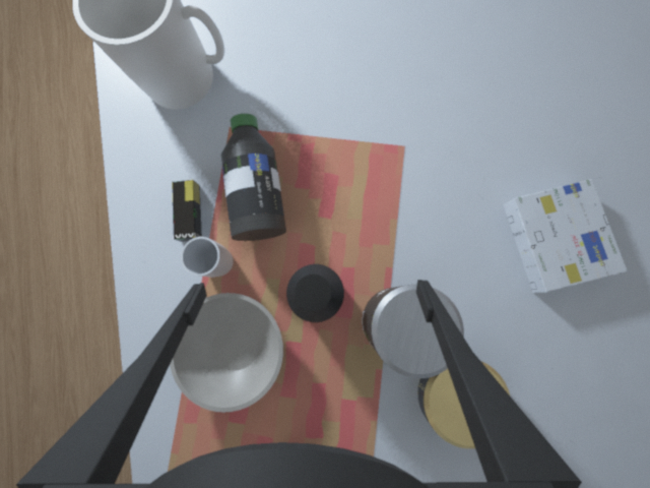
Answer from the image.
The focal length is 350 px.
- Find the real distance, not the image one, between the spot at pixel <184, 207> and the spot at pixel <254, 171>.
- ~0.098 m
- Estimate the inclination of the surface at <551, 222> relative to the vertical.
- ~90°
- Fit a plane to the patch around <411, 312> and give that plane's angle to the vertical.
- ~90°
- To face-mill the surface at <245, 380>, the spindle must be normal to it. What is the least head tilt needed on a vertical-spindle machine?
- ~44°
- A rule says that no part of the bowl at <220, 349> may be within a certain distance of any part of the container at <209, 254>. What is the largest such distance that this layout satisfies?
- ~0.020 m
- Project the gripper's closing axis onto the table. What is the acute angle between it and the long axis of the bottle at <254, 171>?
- ~82°
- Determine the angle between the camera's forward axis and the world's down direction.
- ~9°
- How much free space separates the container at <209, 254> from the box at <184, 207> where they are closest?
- ~0.014 m
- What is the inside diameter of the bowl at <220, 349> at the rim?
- ~0.107 m
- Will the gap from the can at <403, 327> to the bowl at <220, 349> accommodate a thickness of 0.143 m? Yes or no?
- No
